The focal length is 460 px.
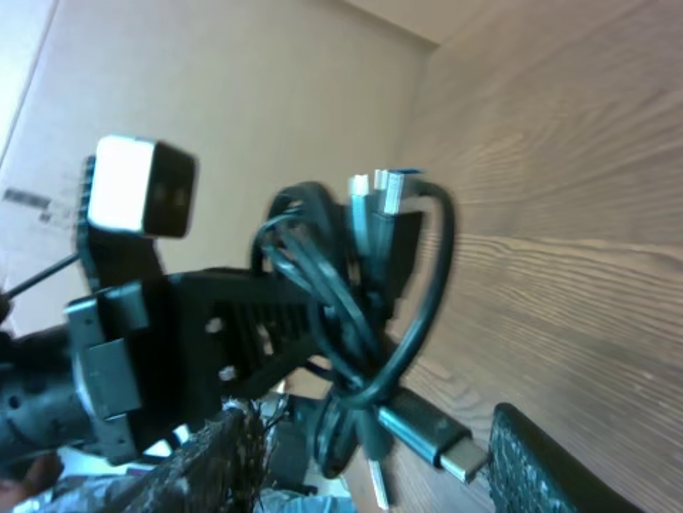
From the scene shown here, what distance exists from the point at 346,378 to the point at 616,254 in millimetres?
271

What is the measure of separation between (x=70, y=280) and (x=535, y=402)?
0.799m

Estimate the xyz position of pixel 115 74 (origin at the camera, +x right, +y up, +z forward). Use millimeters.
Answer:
(-398, 323, 853)

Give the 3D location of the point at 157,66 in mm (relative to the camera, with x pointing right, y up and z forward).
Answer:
(-332, 345, 865)

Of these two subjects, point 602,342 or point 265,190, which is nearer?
point 602,342

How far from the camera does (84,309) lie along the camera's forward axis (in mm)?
175

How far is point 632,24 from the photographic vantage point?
0.371m

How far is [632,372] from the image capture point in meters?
0.285

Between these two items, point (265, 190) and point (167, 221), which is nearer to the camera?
point (167, 221)

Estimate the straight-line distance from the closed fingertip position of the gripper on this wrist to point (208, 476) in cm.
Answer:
3.8

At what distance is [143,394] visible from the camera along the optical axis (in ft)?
0.576

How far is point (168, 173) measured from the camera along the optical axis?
0.214m

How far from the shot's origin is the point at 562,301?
36.7 cm

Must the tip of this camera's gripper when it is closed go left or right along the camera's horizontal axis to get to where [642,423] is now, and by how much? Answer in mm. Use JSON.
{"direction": "right", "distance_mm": 178}

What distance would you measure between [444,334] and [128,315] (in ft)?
1.424

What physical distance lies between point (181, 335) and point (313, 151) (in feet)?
2.539

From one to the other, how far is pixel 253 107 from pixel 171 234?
73.8 cm

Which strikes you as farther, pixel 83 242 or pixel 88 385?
pixel 83 242

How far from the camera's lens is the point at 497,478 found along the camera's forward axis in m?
0.086

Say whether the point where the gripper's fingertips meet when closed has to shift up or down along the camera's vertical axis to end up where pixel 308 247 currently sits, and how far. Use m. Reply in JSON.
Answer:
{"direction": "up", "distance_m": 0.037}

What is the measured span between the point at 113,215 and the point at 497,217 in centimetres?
40.9

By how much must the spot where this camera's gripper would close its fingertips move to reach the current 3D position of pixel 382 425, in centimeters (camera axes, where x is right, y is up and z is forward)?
(0.4, -1.5, 4.1)

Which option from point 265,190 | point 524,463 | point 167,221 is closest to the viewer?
point 524,463

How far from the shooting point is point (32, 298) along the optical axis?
0.842 m

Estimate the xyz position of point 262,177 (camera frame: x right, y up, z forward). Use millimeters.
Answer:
(-150, 153, 913)

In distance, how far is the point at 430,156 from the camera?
2.533 ft

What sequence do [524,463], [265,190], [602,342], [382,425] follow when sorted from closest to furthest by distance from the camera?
[524,463]
[382,425]
[602,342]
[265,190]
